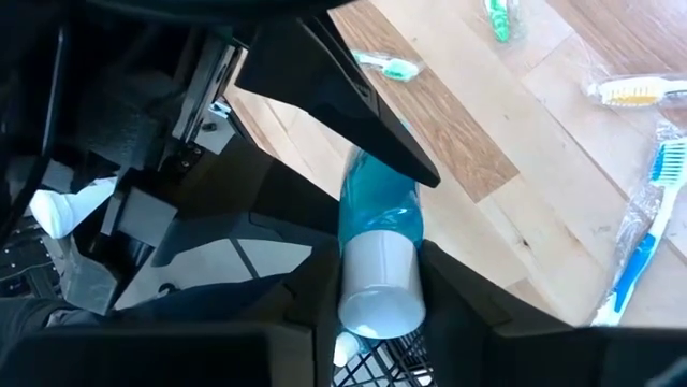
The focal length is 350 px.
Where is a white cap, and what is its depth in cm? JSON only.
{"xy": [382, 304], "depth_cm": 8.8}
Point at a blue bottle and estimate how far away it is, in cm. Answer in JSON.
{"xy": [380, 214], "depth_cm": 10.1}
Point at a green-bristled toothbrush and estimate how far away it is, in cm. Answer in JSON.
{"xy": [399, 70], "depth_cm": 30.8}
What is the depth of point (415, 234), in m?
0.101
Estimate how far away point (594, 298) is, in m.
0.264
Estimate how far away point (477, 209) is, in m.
0.305
